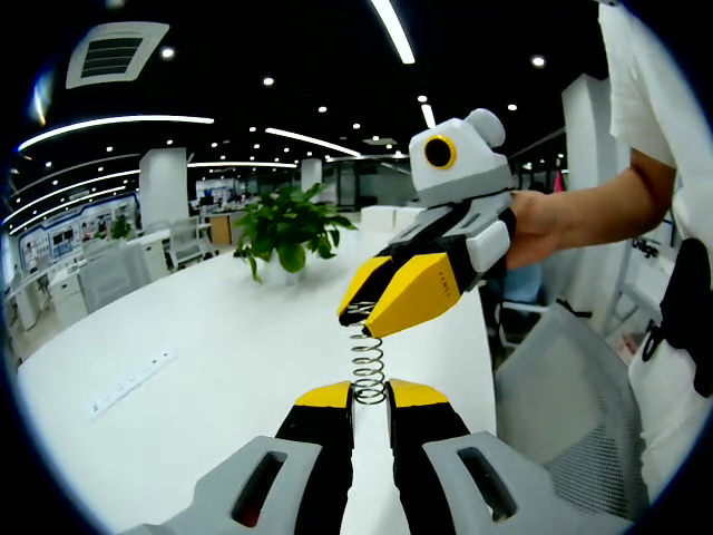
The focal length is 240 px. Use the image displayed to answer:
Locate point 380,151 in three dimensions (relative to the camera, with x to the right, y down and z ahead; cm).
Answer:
(36.4, -306.2, 541.7)

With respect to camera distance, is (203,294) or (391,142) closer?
(203,294)

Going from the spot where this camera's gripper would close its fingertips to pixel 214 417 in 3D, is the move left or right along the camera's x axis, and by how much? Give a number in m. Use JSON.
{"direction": "left", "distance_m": 0.226}

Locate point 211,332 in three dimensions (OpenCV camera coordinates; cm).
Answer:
(-35.7, 14.0, 44.7)

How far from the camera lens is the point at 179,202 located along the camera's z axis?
4076mm

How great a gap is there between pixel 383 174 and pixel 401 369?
566.9cm

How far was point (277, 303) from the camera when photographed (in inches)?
23.44

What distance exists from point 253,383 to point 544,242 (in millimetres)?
437

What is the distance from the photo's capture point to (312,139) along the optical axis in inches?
199.27

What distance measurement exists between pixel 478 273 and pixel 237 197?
6.79 metres

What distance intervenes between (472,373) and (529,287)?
873 millimetres

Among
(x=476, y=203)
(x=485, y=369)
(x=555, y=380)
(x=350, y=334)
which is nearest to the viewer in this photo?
(x=476, y=203)

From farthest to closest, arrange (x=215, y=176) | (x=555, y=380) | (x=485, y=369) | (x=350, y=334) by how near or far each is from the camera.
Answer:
(x=215, y=176) > (x=350, y=334) > (x=485, y=369) > (x=555, y=380)

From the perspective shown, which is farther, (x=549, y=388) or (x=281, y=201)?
(x=281, y=201)

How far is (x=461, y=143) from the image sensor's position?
144 millimetres

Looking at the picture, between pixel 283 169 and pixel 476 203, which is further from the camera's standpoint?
pixel 283 169

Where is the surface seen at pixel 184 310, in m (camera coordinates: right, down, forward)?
(-0.524, 0.110, 0.527)

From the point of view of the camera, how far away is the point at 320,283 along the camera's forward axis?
2.392 ft

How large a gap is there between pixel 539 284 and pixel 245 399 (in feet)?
4.18

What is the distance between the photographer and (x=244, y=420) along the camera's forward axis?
25.3 centimetres

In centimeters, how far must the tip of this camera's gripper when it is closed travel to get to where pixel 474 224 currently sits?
10.4

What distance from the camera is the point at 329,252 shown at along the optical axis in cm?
72.3

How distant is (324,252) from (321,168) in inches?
213.68

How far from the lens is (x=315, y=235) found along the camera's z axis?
66.7 centimetres

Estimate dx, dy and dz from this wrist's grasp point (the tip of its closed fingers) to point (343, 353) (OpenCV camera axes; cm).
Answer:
(-4.5, 9.2, 29.9)

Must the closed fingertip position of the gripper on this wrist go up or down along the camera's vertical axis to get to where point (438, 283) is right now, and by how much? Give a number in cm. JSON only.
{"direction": "up", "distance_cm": 5.3}

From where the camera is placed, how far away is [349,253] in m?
1.05
